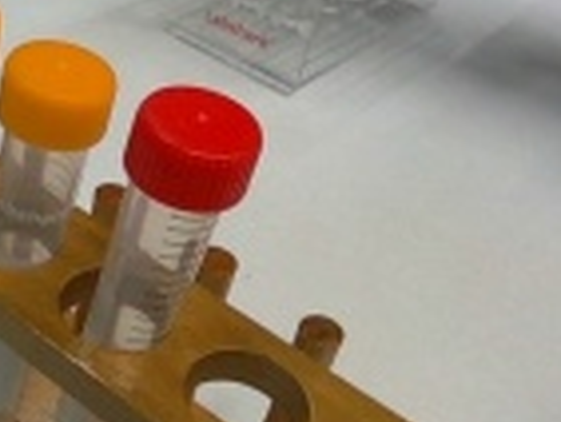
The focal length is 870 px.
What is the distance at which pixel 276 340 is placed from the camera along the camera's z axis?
16.9 centimetres

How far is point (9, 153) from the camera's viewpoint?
0.154 metres

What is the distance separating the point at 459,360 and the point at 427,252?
0.180ft

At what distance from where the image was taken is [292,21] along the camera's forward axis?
1.330 ft

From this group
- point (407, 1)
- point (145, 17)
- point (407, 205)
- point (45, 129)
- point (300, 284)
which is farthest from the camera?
point (407, 1)

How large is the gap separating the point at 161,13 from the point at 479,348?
247mm

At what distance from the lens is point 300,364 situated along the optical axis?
16.6 centimetres

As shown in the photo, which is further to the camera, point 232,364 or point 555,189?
point 555,189

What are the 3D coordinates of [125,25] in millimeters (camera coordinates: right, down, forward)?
(-80, -95, 438)

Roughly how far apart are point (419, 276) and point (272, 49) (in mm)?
141

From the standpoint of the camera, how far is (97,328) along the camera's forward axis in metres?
0.154

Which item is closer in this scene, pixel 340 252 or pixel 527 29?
pixel 340 252

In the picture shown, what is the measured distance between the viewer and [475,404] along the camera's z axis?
29.1 cm

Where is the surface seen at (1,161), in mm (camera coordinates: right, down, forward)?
(-53, -9, 158)

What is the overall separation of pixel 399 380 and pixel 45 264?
6.09 inches

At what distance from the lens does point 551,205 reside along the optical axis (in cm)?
39.6

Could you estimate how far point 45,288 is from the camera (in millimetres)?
163

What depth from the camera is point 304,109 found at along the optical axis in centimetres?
41.1

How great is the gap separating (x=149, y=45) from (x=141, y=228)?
300 millimetres

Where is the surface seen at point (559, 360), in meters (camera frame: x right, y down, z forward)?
(0.093, 0.051, 0.317)

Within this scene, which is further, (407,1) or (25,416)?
(407,1)

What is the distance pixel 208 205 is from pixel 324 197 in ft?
0.732

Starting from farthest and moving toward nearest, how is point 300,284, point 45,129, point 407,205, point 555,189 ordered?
point 555,189 → point 407,205 → point 300,284 → point 45,129
